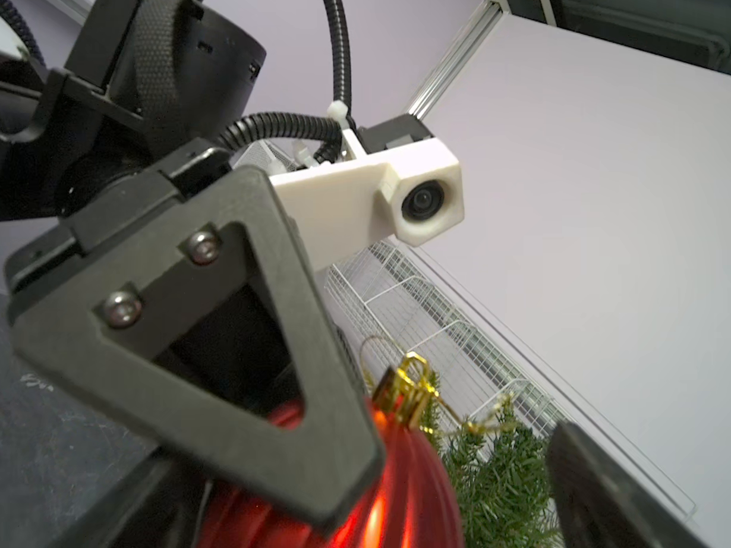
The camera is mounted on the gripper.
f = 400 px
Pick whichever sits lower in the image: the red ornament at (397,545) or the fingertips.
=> the red ornament at (397,545)
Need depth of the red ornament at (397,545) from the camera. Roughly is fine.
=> 3 inches
